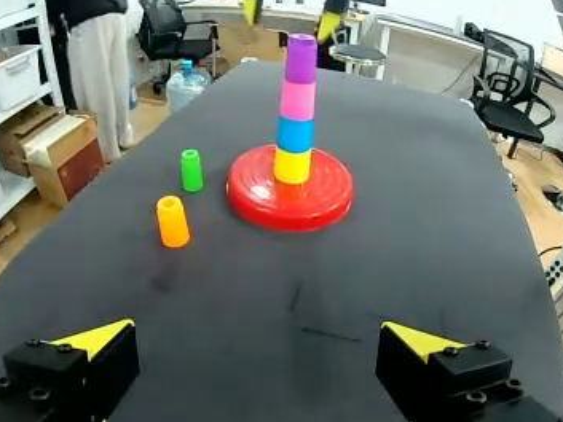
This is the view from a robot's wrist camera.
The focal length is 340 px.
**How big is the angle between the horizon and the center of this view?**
40°

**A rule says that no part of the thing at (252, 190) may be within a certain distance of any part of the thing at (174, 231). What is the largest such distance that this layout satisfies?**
7.0 cm

